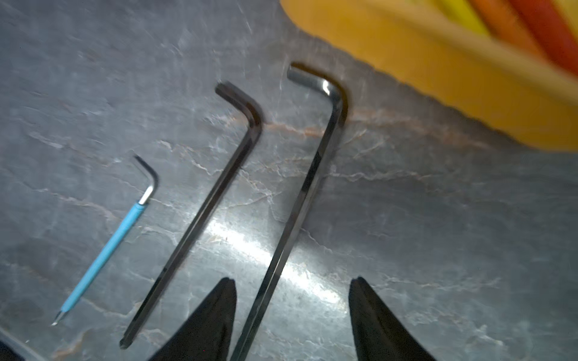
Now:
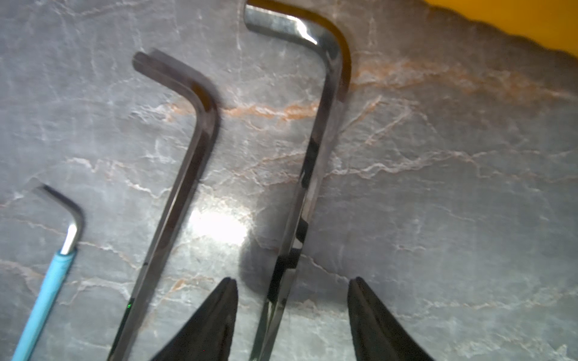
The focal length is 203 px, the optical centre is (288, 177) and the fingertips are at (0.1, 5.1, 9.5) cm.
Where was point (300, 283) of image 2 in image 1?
[298, 249]
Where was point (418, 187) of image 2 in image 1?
[386, 192]
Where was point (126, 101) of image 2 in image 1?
[203, 110]
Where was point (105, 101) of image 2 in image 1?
[189, 108]
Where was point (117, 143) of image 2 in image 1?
[191, 135]
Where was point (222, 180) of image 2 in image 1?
[256, 169]
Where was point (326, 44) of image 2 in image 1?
[334, 95]
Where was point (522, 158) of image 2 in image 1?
[455, 182]
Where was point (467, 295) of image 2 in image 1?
[415, 275]
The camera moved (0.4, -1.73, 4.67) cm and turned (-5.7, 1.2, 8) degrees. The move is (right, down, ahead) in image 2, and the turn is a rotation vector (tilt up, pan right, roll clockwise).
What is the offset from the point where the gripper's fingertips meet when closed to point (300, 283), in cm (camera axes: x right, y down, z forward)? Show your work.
Same point in image 1: (298, 249)
Lens distortion: small
Corrected for the turn = (298, 249) rotated by (5.7, -1.2, -8) degrees = (302, 225)
Shift in y = 225 - 283 = -58 px
Pixels from centre = 225 - 177 = 48 px
Depth = (focal length · move down - pixels from centre · move ahead) / shift = (203 · (-1.73) - 48 · 4.67) / (-58) = (-351.19 - 224.16) / (-58) = -575.35 / (-58) = 9.9 cm
Right of the camera ≈ 0.6 cm
Down from the camera ≈ 4.8 cm
Offset = (right, down, depth) - fingertips = (0.6, 4.8, 9.9) - (0.1, 5.1, 9.5) = (0.5, -0.3, 0.4) cm
Between the fingers? yes
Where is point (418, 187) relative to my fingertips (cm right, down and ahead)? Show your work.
Same point in image 1: (386, 192)
Lens distortion: small
Corrected for the turn = (386, 192) rotated by (5.7, -1.2, -8) degrees = (381, 158)
Shift in x = 381 - 418 = -37 px
Pixels from centre = 381 - 288 = 93 px
Depth = (focal length · move right - pixels from centre · move ahead) / shift = (203 · 0.4 - 93 · 4.67) / (-37) = (81.2 - 434.31) / (-37) = -353.11 / (-37) = 9.5 cm
Right of the camera = (x - centre x) · depth / focal length = (418 - 288) · 9.5 / 203 = 6.1 cm
Down from the camera = (y - centre y) · depth / focal length = (187 - 177) · 9.5 / 203 = 0.5 cm
Offset = (right, down, depth) - fingertips = (6.1, 0.5, 9.5) - (0.1, 5.1, 9.5) = (6.0, -4.6, 0.0) cm
Between the fingers? no
